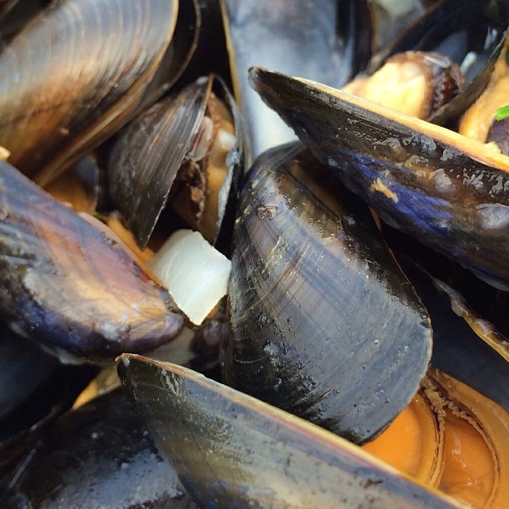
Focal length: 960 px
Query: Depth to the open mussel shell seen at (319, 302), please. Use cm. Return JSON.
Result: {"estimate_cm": 12.8}
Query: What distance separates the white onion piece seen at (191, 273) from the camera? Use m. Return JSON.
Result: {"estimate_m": 0.153}
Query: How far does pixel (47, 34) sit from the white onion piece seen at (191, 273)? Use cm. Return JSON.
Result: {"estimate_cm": 5.0}
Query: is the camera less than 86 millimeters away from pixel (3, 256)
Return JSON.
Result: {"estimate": false}
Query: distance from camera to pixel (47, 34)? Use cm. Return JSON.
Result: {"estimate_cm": 16.9}
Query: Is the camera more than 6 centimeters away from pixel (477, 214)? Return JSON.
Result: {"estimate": true}
